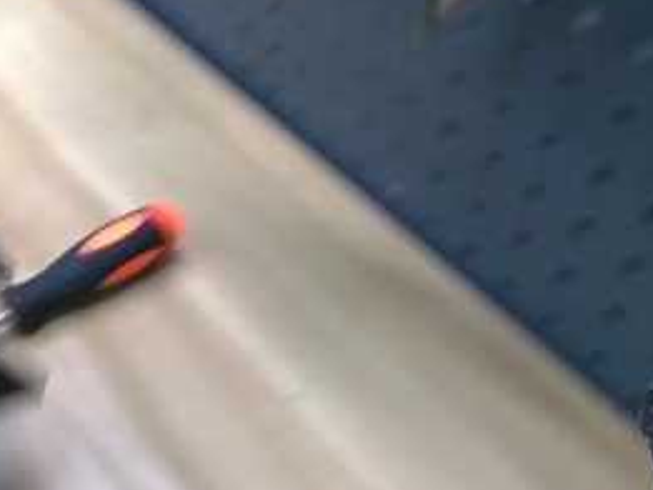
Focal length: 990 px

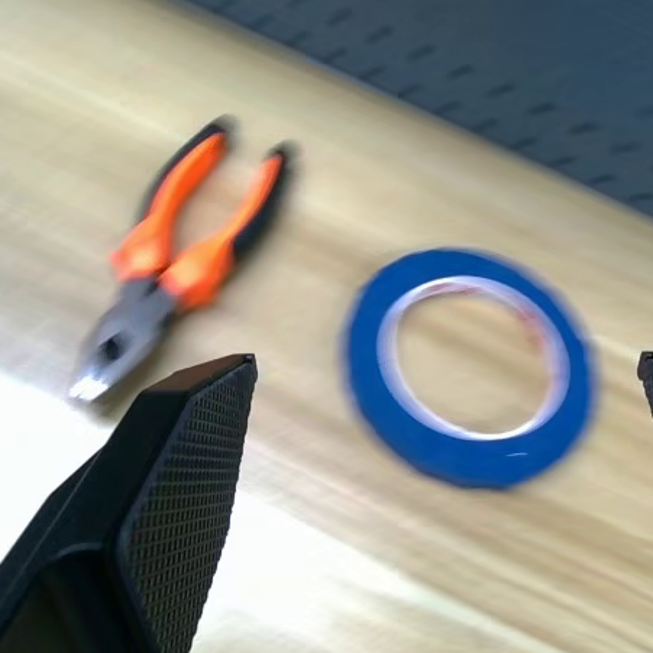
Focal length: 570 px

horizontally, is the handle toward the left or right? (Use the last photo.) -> Left
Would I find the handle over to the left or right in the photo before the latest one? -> Left
